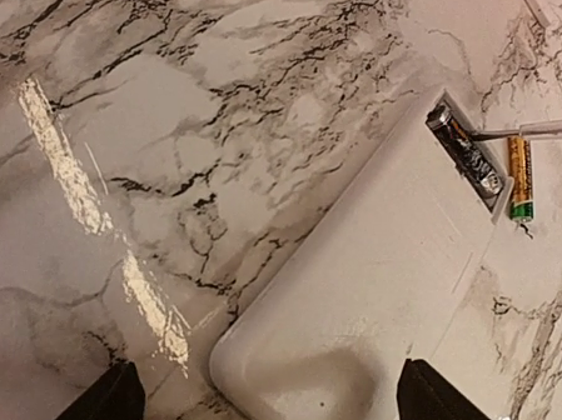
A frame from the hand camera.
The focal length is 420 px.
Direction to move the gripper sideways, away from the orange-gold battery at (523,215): left.
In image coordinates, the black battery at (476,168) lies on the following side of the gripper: right.
